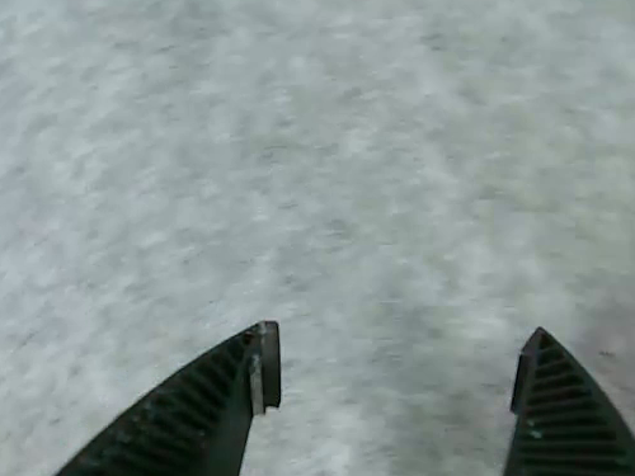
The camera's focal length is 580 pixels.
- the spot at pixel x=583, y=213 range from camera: 17.9 cm
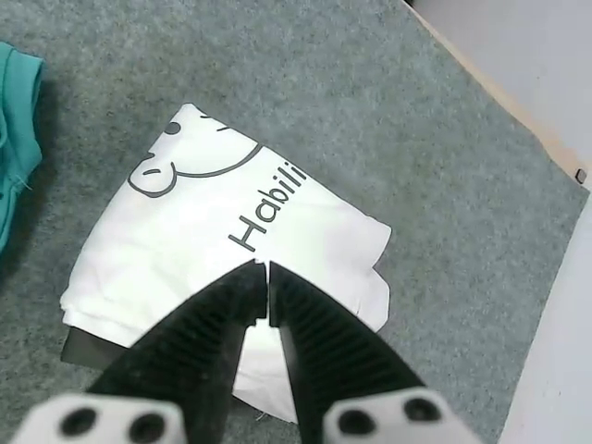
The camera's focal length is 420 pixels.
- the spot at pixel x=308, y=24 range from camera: 33.0 cm
